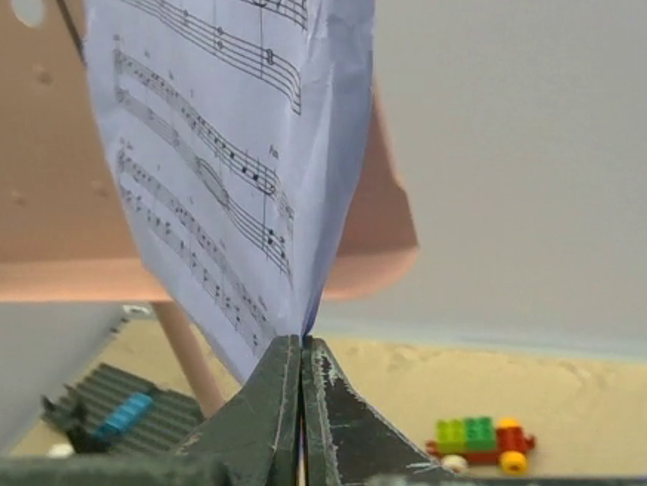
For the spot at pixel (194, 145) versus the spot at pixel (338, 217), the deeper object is the spot at pixel (194, 145).
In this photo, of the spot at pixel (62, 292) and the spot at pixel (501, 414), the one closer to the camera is the spot at pixel (62, 292).
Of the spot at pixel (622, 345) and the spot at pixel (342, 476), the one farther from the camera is the spot at pixel (622, 345).
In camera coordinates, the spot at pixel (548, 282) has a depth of 0.82 m.
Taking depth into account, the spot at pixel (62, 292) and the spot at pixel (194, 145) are 0.24 m apart.
